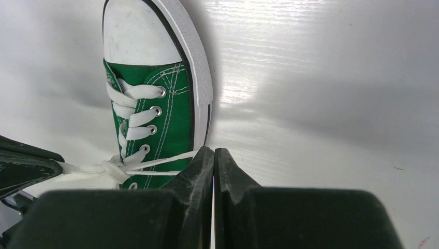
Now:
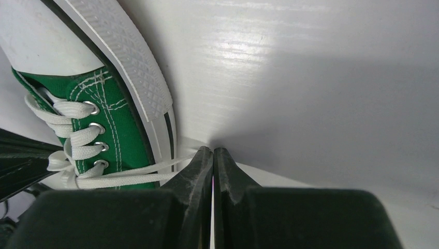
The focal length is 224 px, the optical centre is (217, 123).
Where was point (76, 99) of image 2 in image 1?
[152, 84]
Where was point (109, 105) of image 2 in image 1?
[175, 90]
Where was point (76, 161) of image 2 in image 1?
[128, 141]
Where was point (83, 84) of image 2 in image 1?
[163, 72]
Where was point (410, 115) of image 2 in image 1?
[374, 100]
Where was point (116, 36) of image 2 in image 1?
[193, 43]
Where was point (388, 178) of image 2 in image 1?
[365, 148]
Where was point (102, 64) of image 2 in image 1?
[181, 59]
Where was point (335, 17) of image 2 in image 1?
[330, 42]
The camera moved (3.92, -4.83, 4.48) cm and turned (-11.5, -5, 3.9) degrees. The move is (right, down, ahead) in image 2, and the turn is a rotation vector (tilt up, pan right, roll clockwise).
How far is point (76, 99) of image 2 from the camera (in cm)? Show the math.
Same point in image 1: (152, 84)
Lens distortion: small
With the camera's turn undone = (152, 84) rotated by (11.5, 5, -3.9) degrees = (166, 41)
Shift in x = 166 - 76 = 90 px
Pixels from centre = 166 - 217 = -51 px
Depth = (focal length * move right - pixels from centre * move ahead) / shift = (224 * 3.92 - (-51) * 4.48) / 90 = (878.08 - (-228.48)) / 90 = 1106.56 / 90 = 12.3 cm
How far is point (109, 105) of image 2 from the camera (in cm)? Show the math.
Same point in image 1: (175, 90)
Lens distortion: small
With the camera's turn undone = (175, 90) rotated by (11.5, 5, -3.9) degrees = (190, 45)
Shift in x = 190 - 109 = 81 px
Pixels from centre = 190 - 217 = -27 px
Depth = (focal length * move right - pixels from centre * move ahead) / shift = (224 * 3.92 - (-27) * 4.48) / 81 = (878.08 - (-120.96)) / 81 = 999.04 / 81 = 12.3 cm
